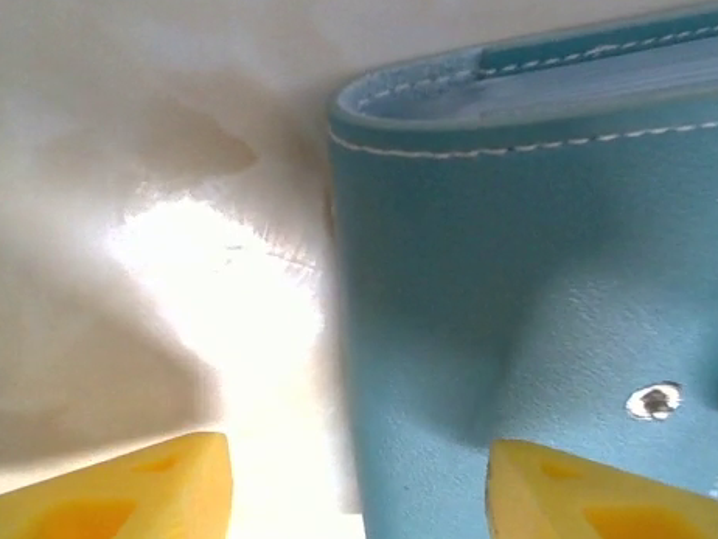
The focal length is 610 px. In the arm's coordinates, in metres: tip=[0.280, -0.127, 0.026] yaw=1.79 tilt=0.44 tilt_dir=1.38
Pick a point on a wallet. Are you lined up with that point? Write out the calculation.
Wallet: pixel (599, 222)
Spot straight below the gripper: (346, 437)
Offset right in the image ≈ 0.029 m
Offset up in the image ≈ 0.042 m
Image right, in the arm's axes = (cos(yaw), sin(yaw)) = (cos(1.79), sin(1.79)) = (-0.217, 0.976)
Image up, in the arm's axes = (-sin(yaw), cos(yaw)) = (-0.976, -0.217)
Move = offset right * image right + offset up * image up = 0.029 * (-0.217, 0.976) + 0.042 * (-0.976, -0.217) = (-0.047, 0.019) m
Goal = tip + move = (0.280, -0.127) + (-0.047, 0.019) = (0.233, -0.108) m
Length of the move = sqrt((-0.047)^2 + 0.019^2) = 0.051 m
Lined up (within 0.02 m)? 0.051 >= 0.02, so no
